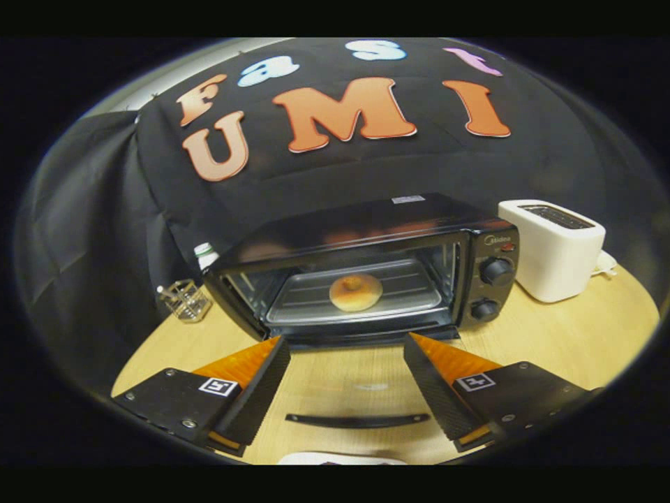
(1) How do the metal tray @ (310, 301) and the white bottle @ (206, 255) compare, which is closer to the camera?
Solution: the metal tray
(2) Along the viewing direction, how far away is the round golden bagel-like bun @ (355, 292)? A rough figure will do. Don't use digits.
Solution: thirty centimetres
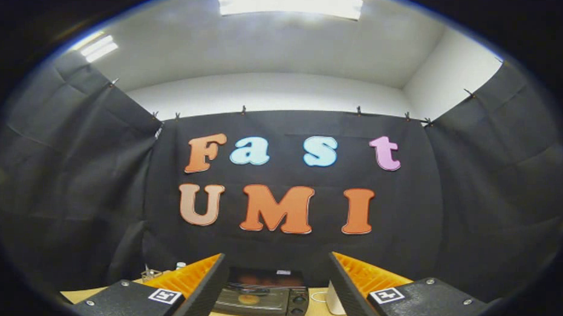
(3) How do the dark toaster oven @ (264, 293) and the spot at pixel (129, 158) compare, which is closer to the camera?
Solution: the dark toaster oven @ (264, 293)
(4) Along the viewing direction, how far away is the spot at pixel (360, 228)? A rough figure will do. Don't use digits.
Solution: eighty-seven centimetres
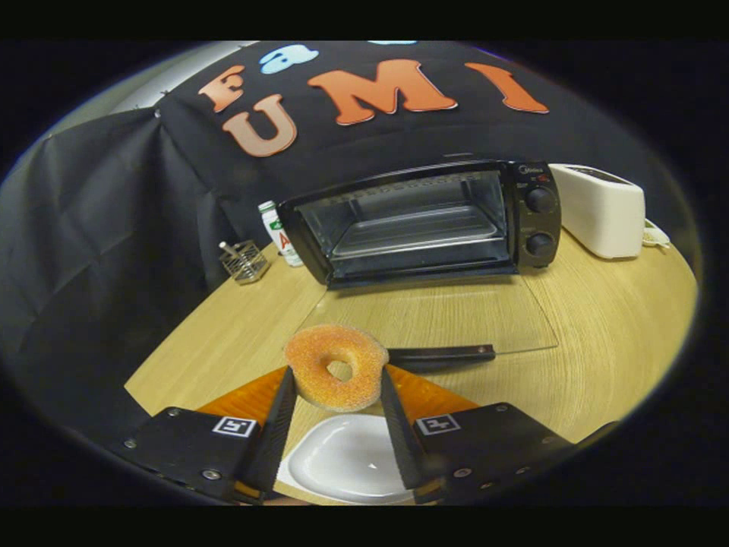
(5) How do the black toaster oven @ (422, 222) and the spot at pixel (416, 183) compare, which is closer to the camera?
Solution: the spot at pixel (416, 183)
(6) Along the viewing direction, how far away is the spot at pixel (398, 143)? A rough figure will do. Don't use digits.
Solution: fifty-nine centimetres
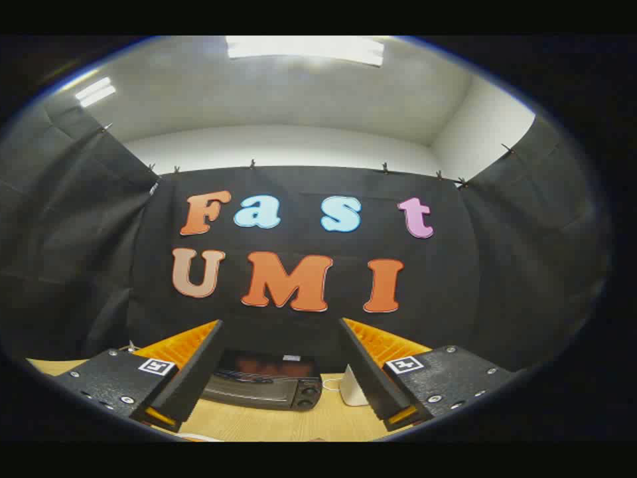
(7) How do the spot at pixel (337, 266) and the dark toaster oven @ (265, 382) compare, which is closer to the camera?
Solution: the dark toaster oven @ (265, 382)
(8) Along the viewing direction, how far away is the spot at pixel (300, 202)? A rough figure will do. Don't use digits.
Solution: one hundred centimetres
